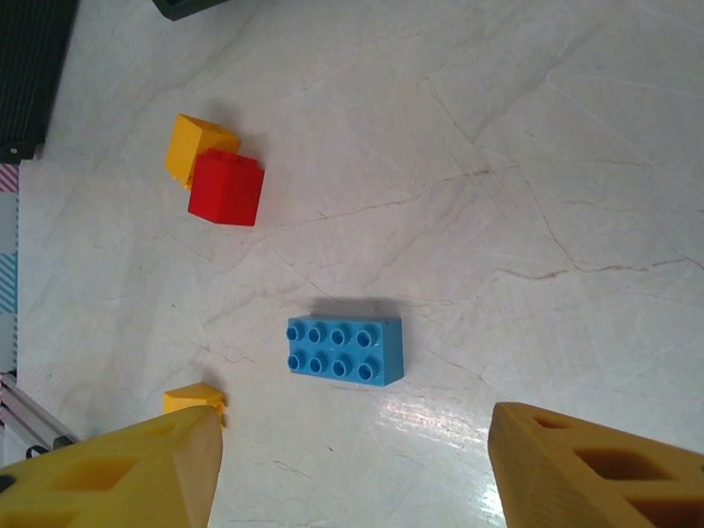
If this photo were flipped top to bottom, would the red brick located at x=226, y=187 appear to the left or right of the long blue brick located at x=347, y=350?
left
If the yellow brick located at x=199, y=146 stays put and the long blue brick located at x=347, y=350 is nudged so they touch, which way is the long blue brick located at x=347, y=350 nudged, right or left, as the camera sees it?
left
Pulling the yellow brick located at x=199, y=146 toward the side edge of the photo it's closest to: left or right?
left
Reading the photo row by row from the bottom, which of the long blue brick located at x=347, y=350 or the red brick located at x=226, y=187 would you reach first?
the long blue brick
